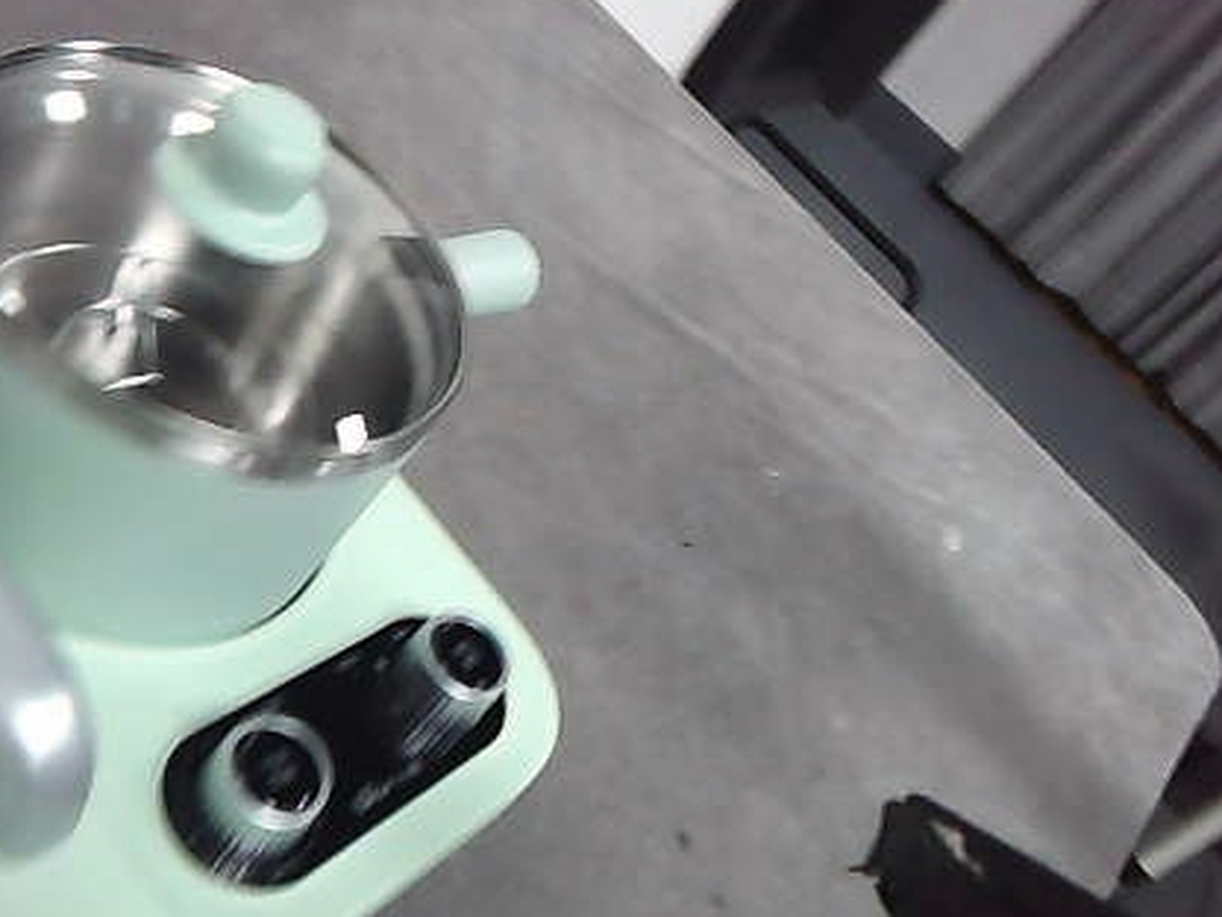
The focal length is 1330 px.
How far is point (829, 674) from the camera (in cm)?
63.4
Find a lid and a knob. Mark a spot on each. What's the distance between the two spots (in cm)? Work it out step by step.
Lid: at (183, 251), depth ≈ 36.2 cm
Knob: at (268, 774), depth ≈ 36.0 cm
Gap in the image plane ≈ 14.4 cm
Depth gap = 36.2 - 36.0 = 0.2 cm
Total distance = √(gap in the image plane² + depth gap²) = √(14.4² + 0.2²) = 14.4 cm
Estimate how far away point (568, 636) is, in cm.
56.5
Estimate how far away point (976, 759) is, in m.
0.646
